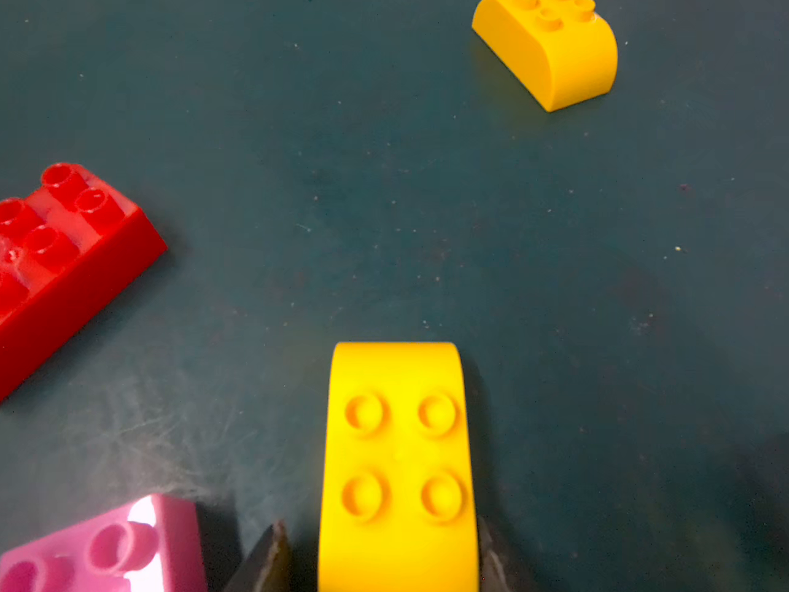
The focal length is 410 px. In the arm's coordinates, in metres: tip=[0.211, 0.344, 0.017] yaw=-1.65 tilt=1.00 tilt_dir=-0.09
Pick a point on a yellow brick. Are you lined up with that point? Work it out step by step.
Yellow brick: pixel (397, 450)
Spot straight below the gripper: (372, 550)
Offset right in the image ≈ 0.005 m
Offset up in the image ≈ 0.017 m
Image right, in the arm's axes = (cos(yaw), sin(yaw)) = (cos(-1.65), sin(-1.65)) = (-0.079, -0.997)
Image up, in the arm's axes = (-sin(yaw), cos(yaw)) = (0.997, -0.079)
Move = offset right · image right + offset up · image up = 0.005 · (-0.079, -0.997) + 0.017 · (0.997, -0.079) = (0.017, -0.006) m
Target = tip + move = (0.211, 0.344) + (0.017, -0.006) = (0.228, 0.338) m
Distance to move = √(0.017² + (-0.006)²) = 0.018 m
Lined up (within 0.02 m)? 0.018 < 0.02, so yes
